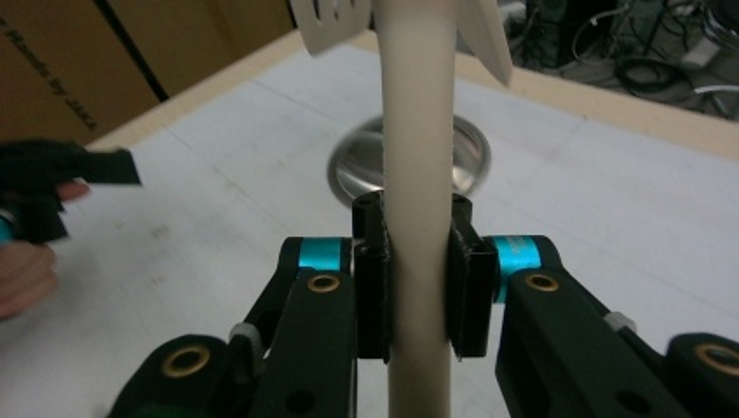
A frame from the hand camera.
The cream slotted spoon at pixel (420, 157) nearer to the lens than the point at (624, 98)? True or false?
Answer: true
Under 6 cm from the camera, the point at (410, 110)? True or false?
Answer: false
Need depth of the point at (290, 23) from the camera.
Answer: 196.8 cm
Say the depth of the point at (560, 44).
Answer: 143.2 cm
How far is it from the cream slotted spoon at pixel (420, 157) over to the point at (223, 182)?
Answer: 33.3 cm
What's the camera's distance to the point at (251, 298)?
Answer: 27.6 cm
